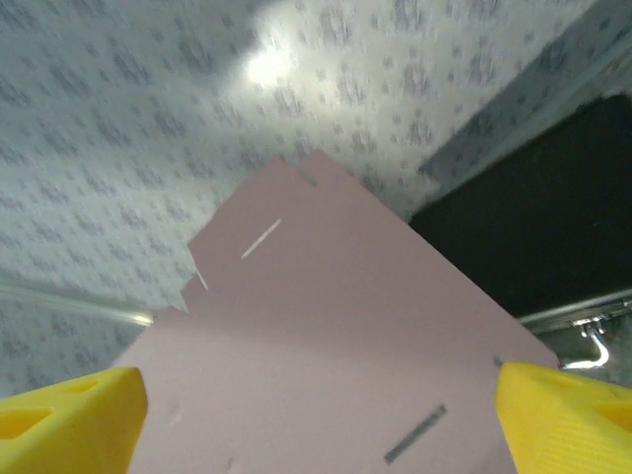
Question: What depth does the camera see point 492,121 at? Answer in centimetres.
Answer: 56.3 centimetres

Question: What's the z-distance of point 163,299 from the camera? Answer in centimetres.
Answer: 90.6 centimetres

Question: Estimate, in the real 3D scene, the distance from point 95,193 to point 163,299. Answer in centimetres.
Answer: 34.3 centimetres

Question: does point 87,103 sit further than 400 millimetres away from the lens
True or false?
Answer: true

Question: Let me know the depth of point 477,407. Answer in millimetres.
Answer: 230 millimetres

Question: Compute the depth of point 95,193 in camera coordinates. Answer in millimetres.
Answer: 645 millimetres

